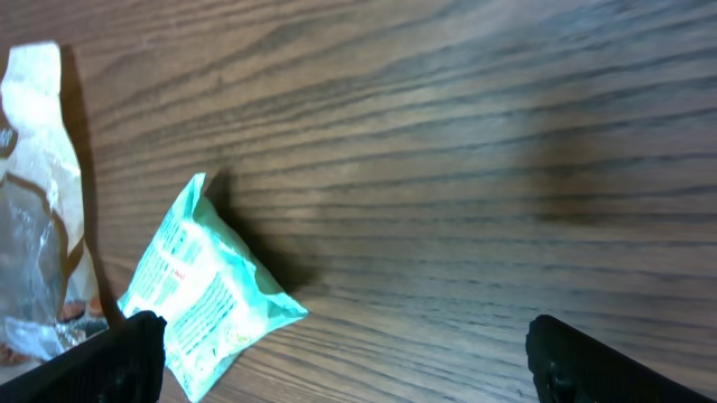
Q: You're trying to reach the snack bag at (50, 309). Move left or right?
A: Should be left.
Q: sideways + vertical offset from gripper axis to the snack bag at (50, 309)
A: It's 18.8 centimetres to the left and 8.2 centimetres down in the gripper's frame.
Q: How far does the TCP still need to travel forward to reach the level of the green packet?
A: Looks like 6.0 centimetres.
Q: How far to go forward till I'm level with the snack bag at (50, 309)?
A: I'd say 10.0 centimetres.
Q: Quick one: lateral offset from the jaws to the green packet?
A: My estimate is 6.9 centimetres to the left.
